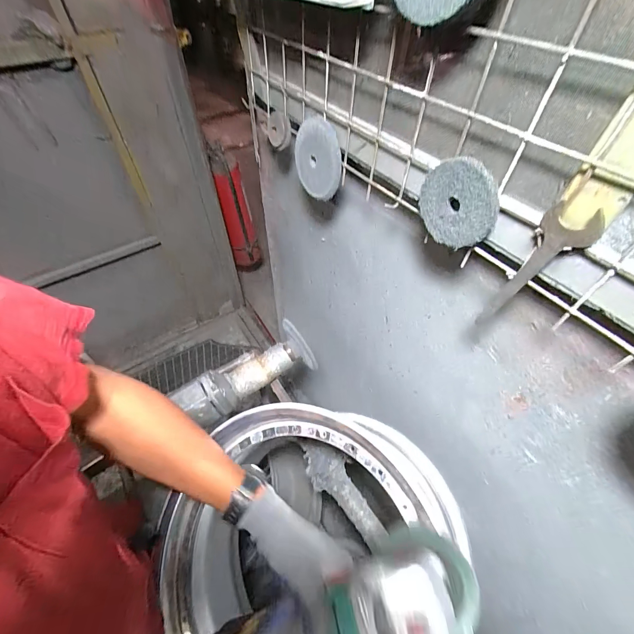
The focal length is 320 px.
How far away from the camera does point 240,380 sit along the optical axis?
25.93 inches

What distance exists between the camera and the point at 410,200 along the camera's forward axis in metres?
0.400

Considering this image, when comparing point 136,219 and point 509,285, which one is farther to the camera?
point 136,219

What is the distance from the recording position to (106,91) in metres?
0.900

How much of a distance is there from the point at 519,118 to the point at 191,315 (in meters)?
1.533

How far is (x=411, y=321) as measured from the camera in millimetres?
575

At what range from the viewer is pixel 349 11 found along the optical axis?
0.351 m

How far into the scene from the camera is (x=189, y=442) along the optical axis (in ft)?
1.204

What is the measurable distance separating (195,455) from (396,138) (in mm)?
437

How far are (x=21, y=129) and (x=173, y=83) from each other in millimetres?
443

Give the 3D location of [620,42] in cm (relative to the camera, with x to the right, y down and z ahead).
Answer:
(20.6, -18.6, 21.7)

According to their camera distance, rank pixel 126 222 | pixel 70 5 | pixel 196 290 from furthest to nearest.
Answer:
pixel 196 290, pixel 126 222, pixel 70 5

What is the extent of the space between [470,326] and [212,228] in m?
1.166

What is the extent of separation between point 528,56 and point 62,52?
1050 millimetres

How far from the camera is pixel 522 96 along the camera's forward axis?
0.268 metres

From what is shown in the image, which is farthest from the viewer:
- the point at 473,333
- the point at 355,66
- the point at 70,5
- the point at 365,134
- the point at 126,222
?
the point at 126,222

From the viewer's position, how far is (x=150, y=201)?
118.2 centimetres

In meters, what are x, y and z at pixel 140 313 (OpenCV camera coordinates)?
(-0.832, -0.017, 1.506)

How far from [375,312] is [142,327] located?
130.2 cm

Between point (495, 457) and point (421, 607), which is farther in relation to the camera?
point (495, 457)

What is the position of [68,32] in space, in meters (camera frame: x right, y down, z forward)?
(-0.606, -0.692, 0.779)

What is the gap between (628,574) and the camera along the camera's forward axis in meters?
0.421
